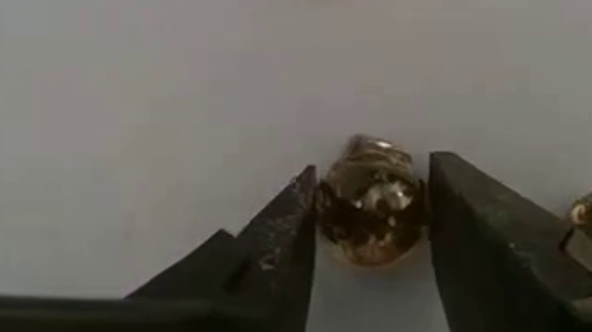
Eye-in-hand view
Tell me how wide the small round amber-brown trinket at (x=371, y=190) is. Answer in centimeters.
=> 1.9 centimeters
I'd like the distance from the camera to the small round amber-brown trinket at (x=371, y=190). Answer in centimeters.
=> 9.6 centimeters
